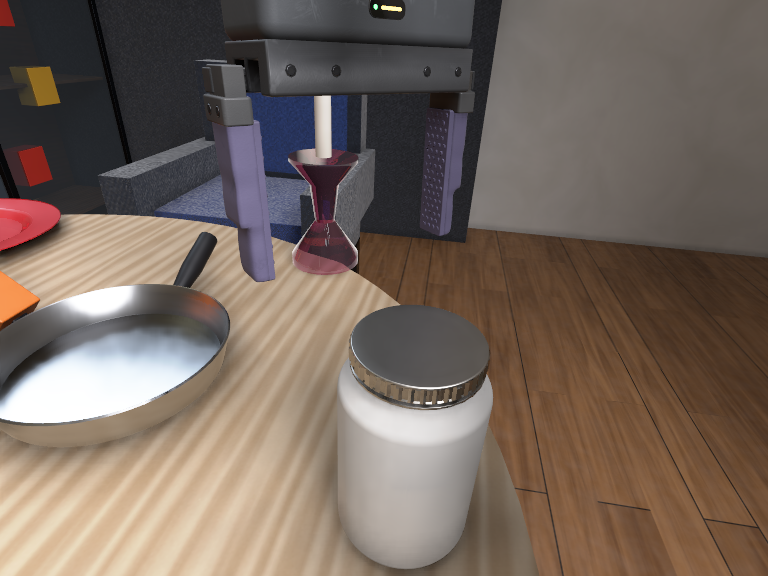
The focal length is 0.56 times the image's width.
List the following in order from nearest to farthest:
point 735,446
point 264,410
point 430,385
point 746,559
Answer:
point 430,385 < point 264,410 < point 746,559 < point 735,446

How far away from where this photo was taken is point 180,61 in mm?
2356

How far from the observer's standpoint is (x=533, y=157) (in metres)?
2.565

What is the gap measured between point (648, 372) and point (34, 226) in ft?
6.024

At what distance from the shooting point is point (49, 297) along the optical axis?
0.504 m

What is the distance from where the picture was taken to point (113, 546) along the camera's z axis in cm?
26.7

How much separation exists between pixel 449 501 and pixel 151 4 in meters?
2.826

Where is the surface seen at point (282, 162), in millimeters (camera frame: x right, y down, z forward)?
(-397, -490, 1713)

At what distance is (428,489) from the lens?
223 mm

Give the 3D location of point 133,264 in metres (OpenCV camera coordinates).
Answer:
(-0.334, -0.031, 0.584)

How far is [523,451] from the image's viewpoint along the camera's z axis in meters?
1.282

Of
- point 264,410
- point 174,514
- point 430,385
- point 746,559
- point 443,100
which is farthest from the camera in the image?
point 746,559

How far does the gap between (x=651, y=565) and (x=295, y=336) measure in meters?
1.077

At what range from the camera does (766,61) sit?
218.3cm

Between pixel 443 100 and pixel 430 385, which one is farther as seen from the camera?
pixel 443 100

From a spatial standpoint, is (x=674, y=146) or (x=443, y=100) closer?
(x=443, y=100)

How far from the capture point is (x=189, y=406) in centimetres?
36.9

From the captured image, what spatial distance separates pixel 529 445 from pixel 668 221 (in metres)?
2.028

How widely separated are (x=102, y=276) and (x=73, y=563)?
0.384m

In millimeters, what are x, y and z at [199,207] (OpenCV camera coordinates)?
(-593, -259, 1409)

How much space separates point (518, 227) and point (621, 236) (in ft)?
2.042

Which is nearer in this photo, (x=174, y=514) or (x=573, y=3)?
(x=174, y=514)

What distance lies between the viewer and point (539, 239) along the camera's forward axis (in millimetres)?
2715
